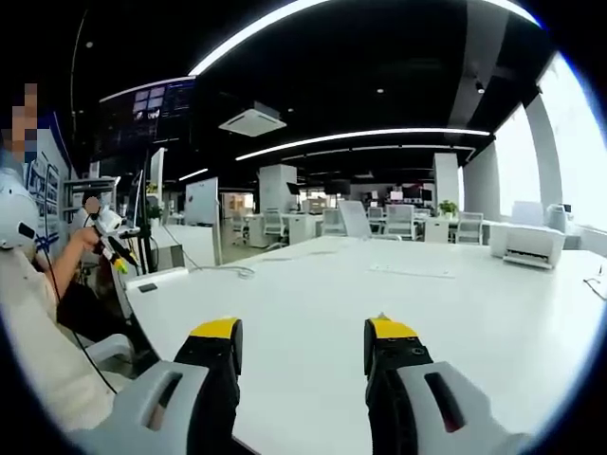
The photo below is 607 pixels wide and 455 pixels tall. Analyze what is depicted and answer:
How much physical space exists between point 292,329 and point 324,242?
0.842 m

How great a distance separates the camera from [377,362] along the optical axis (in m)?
0.066

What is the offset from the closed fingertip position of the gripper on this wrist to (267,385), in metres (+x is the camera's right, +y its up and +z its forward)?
(-0.052, -0.125, 0.051)

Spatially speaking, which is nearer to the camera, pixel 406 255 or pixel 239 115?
pixel 406 255

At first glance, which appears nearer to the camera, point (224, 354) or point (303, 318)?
point (224, 354)

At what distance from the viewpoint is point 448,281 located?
44.3 cm

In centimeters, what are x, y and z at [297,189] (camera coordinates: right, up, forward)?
(-13.8, 100.9, 480.7)

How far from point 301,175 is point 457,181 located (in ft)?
14.688

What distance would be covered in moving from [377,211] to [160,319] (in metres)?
5.540

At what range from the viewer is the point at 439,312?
0.304m

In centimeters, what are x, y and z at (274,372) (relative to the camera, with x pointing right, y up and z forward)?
(-3.6, -17.8, 20.3)

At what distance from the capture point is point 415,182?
4.964 meters

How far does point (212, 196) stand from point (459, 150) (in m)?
5.999

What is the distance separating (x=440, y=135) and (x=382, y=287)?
4.960 meters

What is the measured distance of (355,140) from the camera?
4562 mm

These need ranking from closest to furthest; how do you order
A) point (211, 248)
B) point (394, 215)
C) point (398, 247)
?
point (398, 247) → point (211, 248) → point (394, 215)

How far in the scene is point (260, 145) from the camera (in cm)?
456.3

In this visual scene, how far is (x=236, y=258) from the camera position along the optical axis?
11.966 feet

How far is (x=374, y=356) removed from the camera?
0.241ft

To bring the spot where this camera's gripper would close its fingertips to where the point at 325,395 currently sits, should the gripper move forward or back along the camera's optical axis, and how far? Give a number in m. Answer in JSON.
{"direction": "forward", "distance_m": 0.035}

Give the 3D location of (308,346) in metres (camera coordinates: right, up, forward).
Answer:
(0.008, -0.170, 0.258)

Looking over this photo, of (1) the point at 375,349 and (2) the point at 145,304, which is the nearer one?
(1) the point at 375,349

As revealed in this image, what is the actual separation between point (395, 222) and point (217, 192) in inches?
105.39

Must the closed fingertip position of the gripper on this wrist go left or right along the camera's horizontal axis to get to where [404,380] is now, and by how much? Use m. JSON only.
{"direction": "right", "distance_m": 0.024}

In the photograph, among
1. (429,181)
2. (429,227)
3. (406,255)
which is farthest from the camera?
(429,181)

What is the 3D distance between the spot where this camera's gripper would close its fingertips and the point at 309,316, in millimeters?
245

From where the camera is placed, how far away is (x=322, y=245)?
3.392ft
